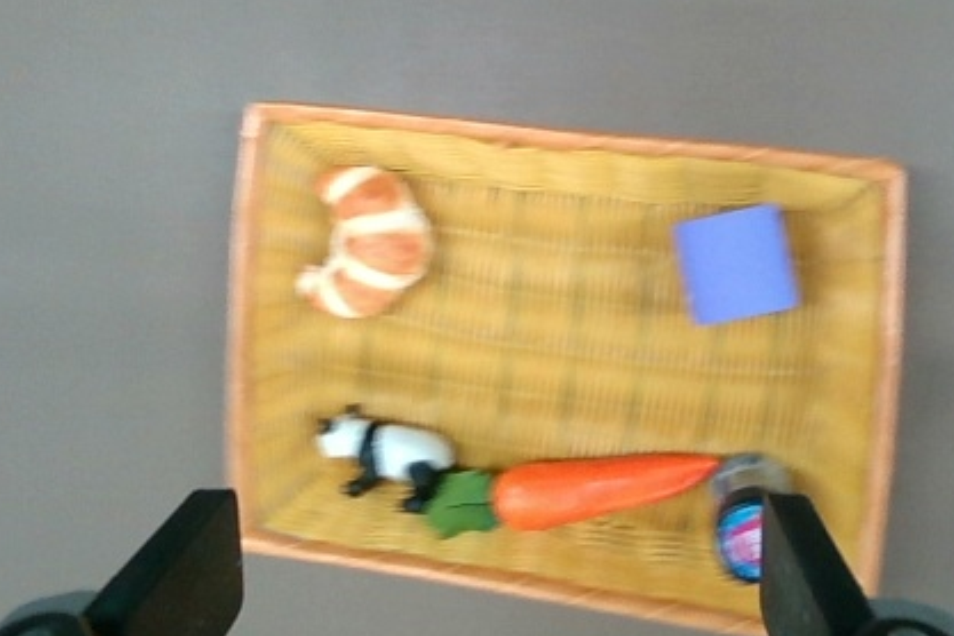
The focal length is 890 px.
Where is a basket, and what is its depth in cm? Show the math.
Pixel: (545, 339)
Edges: (228, 342), (896, 405)
Apparent span = sqrt((896 - 228)**2 + (405 - 342)**2) = 671 px
Actual span ~ 40.0 cm
Distance = focal length * actual span / apparent span = 890 * 40.0 / 671 = 53.1 cm
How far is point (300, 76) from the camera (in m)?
0.61
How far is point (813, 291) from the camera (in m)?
0.55
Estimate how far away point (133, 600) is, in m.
0.12
